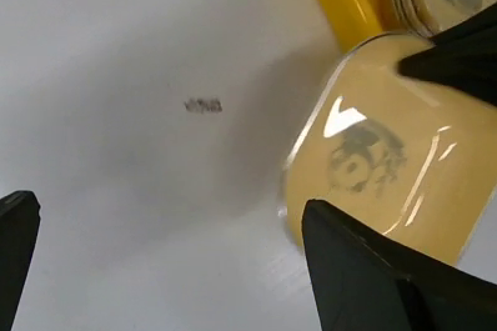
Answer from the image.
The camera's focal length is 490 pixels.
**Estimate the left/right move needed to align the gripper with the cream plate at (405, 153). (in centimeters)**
right 14.7

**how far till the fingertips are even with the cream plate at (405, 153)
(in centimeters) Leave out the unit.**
12.1

